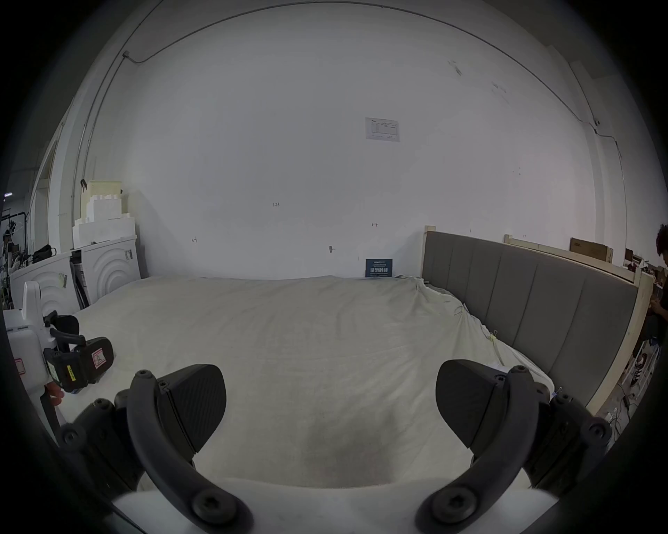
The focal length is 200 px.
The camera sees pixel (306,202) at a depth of 115.2 cm.
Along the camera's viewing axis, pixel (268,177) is 110.7 cm out.
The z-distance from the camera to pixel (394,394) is 36.0 cm.
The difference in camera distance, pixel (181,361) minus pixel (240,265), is -82.9 cm.
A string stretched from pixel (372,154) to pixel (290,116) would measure 59.0 cm.
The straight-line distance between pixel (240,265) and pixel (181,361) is 89.8 cm.
